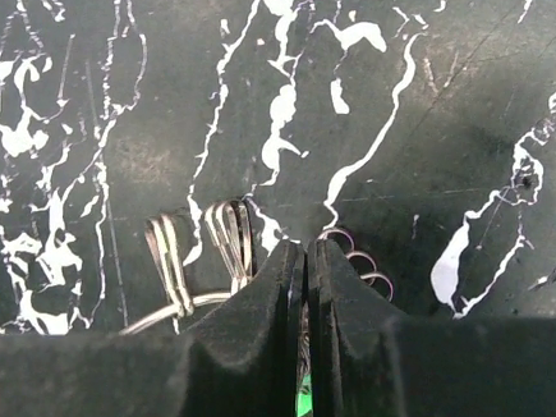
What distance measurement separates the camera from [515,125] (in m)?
0.140

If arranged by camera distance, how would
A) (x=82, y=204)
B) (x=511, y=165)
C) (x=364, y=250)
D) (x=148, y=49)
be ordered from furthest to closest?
1. (x=82, y=204)
2. (x=148, y=49)
3. (x=364, y=250)
4. (x=511, y=165)

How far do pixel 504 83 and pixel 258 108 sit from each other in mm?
79

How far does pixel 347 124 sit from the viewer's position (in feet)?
0.526

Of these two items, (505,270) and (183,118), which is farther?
(183,118)

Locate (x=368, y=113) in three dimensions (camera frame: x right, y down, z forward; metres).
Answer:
(0.029, -0.030, 0.157)

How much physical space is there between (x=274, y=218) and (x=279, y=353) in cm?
9.2

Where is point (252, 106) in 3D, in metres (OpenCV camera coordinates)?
(-0.009, -0.035, 0.173)

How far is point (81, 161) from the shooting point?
0.679 ft

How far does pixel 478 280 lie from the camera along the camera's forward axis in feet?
0.499

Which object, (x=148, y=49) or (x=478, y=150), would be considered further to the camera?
(x=148, y=49)

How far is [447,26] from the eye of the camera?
0.468ft

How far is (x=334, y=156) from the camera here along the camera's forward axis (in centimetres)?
16.4

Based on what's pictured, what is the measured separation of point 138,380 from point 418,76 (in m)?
0.136

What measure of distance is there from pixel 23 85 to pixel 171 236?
90 mm

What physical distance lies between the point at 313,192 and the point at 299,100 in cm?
3.1

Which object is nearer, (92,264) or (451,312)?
(451,312)

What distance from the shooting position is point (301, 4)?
0.524ft

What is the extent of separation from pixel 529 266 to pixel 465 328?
12.8 cm

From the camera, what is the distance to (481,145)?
5.70 inches

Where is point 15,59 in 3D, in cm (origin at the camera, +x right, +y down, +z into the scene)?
(-10.7, -6.1, 21.2)

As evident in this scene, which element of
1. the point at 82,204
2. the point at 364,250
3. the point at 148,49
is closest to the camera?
the point at 364,250

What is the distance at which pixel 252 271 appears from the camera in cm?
18.4
